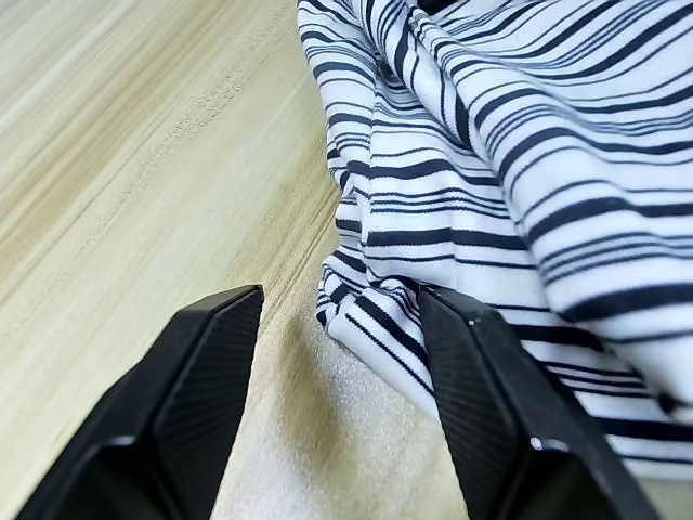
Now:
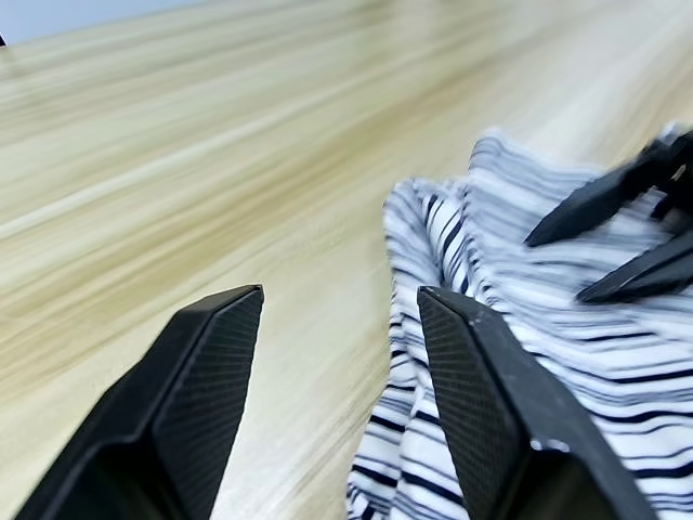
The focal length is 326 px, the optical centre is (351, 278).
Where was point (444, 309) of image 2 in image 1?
on the gripper
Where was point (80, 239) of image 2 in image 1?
out of view
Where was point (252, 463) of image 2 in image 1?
hidden
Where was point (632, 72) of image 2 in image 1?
out of view
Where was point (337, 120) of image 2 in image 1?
out of view
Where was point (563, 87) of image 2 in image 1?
out of view
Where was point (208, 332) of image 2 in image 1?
on the gripper
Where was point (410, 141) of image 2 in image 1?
out of view
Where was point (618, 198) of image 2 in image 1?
out of view
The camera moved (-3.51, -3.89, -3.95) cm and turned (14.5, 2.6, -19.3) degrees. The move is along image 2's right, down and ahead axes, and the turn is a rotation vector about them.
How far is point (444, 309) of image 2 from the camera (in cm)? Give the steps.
Same point in image 1: it moves with the camera, so can't triangulate
Depth ≈ 7.7 cm
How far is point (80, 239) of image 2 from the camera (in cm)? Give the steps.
Same point in image 1: out of view, so can't triangulate
Depth ≈ 21.3 cm
